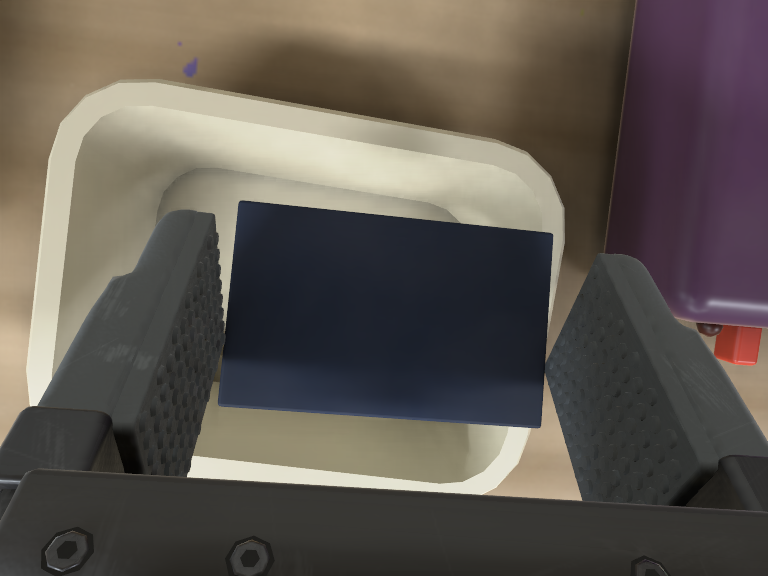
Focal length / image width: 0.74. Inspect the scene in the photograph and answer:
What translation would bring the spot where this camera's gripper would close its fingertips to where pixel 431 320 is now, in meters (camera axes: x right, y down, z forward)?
(0.008, 0.006, 0.011)

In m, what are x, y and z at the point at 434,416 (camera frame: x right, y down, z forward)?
(0.012, 0.032, 0.141)

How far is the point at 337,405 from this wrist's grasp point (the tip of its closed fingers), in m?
0.031

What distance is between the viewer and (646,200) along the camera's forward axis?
0.644 feet

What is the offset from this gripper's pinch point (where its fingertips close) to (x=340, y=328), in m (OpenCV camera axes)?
(-0.014, 0.007, 0.008)

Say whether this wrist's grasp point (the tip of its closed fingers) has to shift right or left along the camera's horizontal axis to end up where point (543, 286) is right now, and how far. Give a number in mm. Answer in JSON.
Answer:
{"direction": "right", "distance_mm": 37}

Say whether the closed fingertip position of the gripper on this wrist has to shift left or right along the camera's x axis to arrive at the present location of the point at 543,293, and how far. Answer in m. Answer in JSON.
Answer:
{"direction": "right", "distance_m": 0.037}

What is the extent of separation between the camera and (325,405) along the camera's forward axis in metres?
0.138

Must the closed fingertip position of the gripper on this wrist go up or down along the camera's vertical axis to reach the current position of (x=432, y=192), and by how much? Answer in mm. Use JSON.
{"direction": "up", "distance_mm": 39}

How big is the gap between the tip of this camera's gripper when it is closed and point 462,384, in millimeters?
29

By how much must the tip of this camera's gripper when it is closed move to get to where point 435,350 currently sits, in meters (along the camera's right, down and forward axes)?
(0.009, 0.013, 0.011)

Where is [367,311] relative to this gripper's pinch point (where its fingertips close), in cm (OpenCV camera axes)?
(-0.8, 0.3, 0.9)

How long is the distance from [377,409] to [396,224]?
0.046 m

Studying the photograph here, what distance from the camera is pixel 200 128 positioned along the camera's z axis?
0.603ft

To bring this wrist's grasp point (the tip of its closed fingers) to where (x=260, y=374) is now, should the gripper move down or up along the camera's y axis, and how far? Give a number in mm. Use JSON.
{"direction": "down", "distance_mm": 18}

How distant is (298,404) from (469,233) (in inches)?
2.35

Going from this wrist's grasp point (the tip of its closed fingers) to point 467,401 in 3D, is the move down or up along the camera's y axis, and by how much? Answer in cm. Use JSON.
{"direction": "down", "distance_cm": 2.6}

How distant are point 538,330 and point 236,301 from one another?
0.075m

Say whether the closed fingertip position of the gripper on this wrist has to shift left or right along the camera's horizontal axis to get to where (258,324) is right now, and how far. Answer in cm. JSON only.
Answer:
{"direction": "left", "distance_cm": 3.4}

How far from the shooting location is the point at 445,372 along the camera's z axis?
0.142 meters
